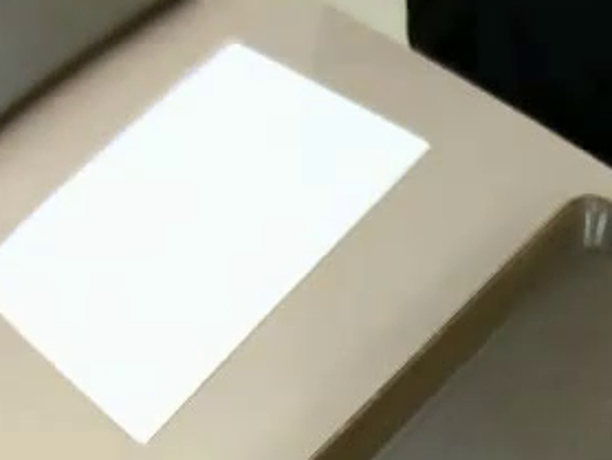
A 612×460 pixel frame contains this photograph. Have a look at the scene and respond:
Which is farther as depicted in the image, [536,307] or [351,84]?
[351,84]

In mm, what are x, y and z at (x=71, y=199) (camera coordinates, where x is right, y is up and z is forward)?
(-186, 27, 614)

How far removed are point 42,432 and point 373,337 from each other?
227 mm

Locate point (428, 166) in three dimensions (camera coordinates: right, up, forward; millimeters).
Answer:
(89, 48, 580)

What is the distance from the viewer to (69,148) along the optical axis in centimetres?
64.7

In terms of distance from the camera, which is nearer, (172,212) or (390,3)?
(172,212)

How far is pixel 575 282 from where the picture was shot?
498 mm

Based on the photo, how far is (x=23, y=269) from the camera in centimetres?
58.0

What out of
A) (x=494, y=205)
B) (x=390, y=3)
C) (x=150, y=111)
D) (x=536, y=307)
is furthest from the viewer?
(x=390, y=3)

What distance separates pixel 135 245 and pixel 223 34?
0.761ft

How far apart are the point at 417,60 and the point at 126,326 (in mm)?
319

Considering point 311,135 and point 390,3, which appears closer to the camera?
point 311,135

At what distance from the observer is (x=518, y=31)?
0.67m

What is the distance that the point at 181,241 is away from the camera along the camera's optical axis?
0.57 m

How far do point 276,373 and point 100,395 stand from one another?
11.9 cm

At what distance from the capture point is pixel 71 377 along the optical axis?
1.698 ft

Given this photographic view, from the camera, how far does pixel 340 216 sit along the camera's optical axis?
563 millimetres

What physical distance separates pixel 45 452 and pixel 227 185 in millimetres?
234

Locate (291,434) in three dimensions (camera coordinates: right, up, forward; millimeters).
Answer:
(-10, -123, 471)

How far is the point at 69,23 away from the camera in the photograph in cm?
74.6

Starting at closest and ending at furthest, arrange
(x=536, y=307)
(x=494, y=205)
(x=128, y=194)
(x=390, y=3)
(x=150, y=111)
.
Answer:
(x=536, y=307)
(x=494, y=205)
(x=128, y=194)
(x=150, y=111)
(x=390, y=3)

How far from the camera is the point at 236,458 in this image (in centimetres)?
46.7

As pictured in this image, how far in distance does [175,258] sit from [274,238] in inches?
2.84
